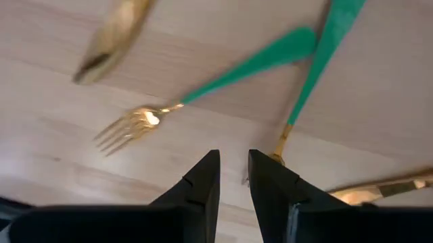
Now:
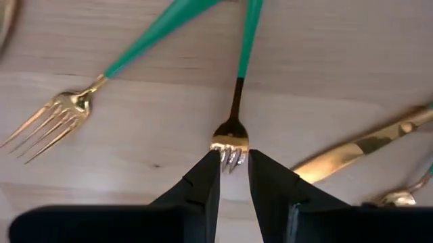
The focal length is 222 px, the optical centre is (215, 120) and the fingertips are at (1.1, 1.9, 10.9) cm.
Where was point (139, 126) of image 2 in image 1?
[196, 141]
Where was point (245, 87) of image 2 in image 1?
[293, 130]
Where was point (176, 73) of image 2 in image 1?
[236, 109]
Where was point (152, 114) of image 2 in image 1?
[209, 135]
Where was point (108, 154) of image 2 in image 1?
[164, 158]
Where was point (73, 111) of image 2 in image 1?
[145, 122]
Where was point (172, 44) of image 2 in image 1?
[239, 87]
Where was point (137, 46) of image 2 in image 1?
[212, 85]
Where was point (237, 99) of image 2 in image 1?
[284, 138]
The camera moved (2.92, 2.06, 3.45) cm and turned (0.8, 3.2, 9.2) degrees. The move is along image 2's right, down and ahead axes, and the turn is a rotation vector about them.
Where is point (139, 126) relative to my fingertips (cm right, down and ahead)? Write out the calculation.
In image 1: (196, 141)
Lens distortion: small
Corrected for the turn = (196, 141) rotated by (-0.8, -3.2, -9.2) degrees = (187, 148)
Disparity in x = 187 − 139 = 48 px
Pixels from centre = 187 − 215 = -28 px
Depth = (focal length × move right − pixels from centre × move ahead) ÷ disparity = (222 × 2.92 − (-28) × 3.45) ÷ 48 = (648.24 − (-96.6)) ÷ 48 = 744.84 ÷ 48 = 15.5 cm
Right of the camera = (x − centre x) × depth ÷ focal length = (139 − 215) × 15.5 ÷ 222 = -5.3 cm
Down from the camera = (y − centre y) × depth ÷ focal length = (126 − 120) × 15.5 ÷ 222 = 0.4 cm
Offset = (right, down, depth) − fingertips = (-5.3, 0.4, 15.5) − (1.1, 1.9, 10.9) = (-6.4, -1.5, 4.6) cm
Between the fingers? no
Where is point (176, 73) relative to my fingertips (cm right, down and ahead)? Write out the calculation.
In image 1: (236, 109)
Lens distortion: small
Corrected for the turn = (236, 109) rotated by (-0.8, -3.2, -9.2) degrees = (222, 110)
Disparity in x = 222 − 176 = 46 px
Pixels from centre = 222 − 215 = 7 px
Depth = (focal length × move right − pixels from centre × move ahead) ÷ disparity = (222 × 2.92 − 7 × 3.45) ÷ 46 = (648.24 − 24.15) ÷ 46 = 624.09 ÷ 46 = 13.6 cm
Right of the camera = (x − centre x) × depth ÷ focal length = (176 − 215) × 13.6 ÷ 222 = -2.4 cm
Down from the camera = (y − centre y) × depth ÷ focal length = (73 − 120) × 13.6 ÷ 222 = -2.9 cm
Offset = (right, down, depth) − fingertips = (-2.4, -2.9, 13.6) − (1.1, 1.9, 10.9) = (-3.5, -4.8, 2.7) cm
Between the fingers? no
